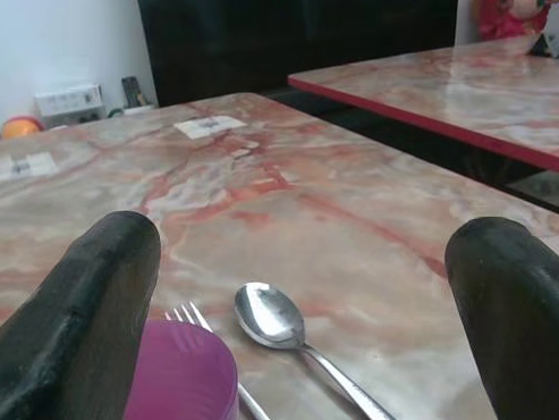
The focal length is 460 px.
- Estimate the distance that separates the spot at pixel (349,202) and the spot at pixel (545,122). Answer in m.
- About 0.334 metres
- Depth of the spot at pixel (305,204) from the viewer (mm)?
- About 473 millimetres
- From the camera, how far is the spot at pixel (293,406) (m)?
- About 0.252 metres
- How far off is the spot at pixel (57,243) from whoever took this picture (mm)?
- About 441 millimetres
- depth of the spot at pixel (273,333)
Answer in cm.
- About 28.7 centimetres
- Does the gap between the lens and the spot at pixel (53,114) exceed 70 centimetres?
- Yes
